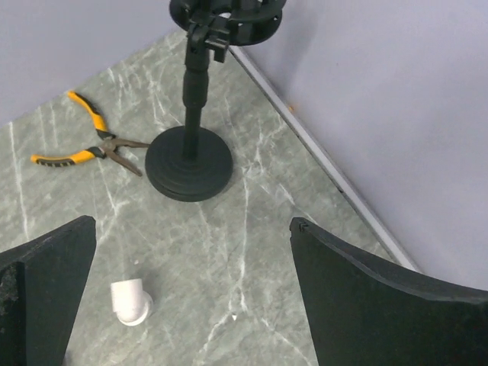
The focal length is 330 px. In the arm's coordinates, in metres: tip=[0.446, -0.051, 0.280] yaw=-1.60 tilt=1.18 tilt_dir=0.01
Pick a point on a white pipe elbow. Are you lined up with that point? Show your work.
White pipe elbow: at (130, 300)
Going straight down, the gripper lands at: (216, 264)
Gap right in the picture ≈ -0.088 m
Gap up in the picture ≈ -0.042 m
Picture right, in the arm's axes = (cos(yaw), sin(yaw)) = (cos(-1.60), sin(-1.60)) = (-0.029, -1.000)
Picture up, in the arm's axes = (-sin(yaw), cos(yaw)) = (1.000, -0.029)
Move = gap right × picture right + gap up × picture up = -0.088 × (-0.029, -1.000) + (-0.042) × (1.000, -0.029) = (-0.039, 0.089) m
Goal = tip + move = (0.446, -0.051) + (-0.039, 0.089) = (0.407, 0.038) m
Length of the move = √((-0.039)² + 0.089²) = 0.097 m
Lined up (within 0.02 m)? 0.097 ≥ 0.02, so no
